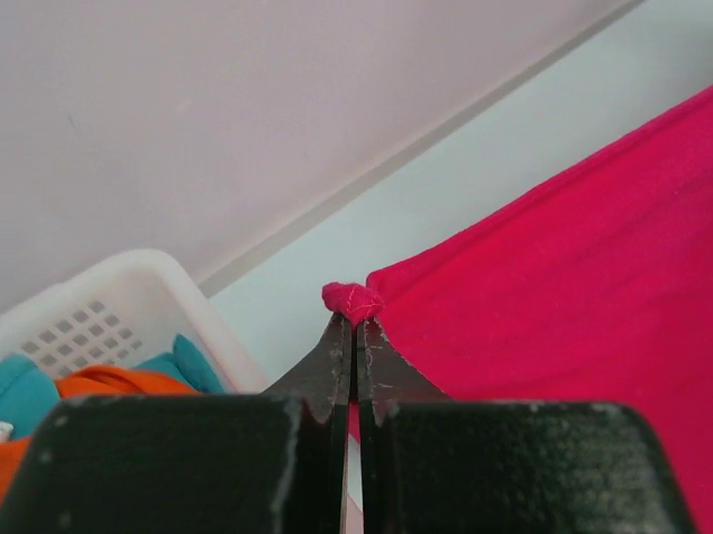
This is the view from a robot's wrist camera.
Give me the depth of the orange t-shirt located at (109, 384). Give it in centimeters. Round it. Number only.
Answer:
25
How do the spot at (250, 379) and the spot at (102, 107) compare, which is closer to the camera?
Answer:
spot at (250, 379)
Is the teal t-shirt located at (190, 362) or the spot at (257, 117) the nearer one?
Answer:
teal t-shirt located at (190, 362)
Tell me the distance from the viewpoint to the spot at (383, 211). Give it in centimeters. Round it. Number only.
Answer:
40
